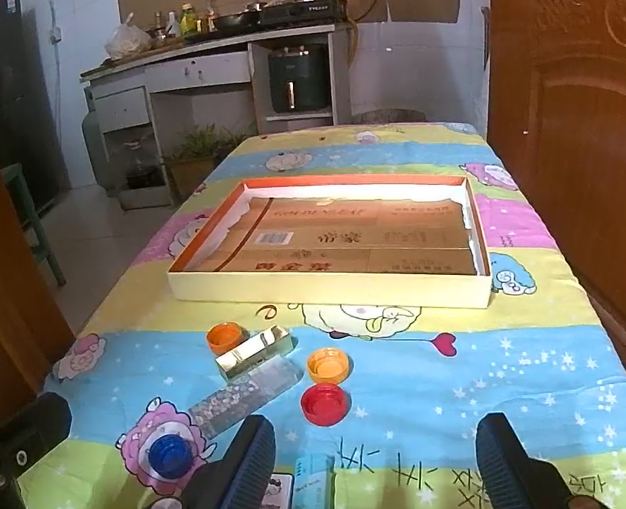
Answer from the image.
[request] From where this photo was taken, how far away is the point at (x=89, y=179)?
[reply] The point at (x=89, y=179) has a depth from the camera of 269.1 centimetres.
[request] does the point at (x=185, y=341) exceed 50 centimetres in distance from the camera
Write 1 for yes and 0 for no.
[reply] 0
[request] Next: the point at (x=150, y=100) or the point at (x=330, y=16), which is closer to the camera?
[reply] Of the point at (x=330, y=16) and the point at (x=150, y=100), the one nearer the lens is the point at (x=330, y=16).
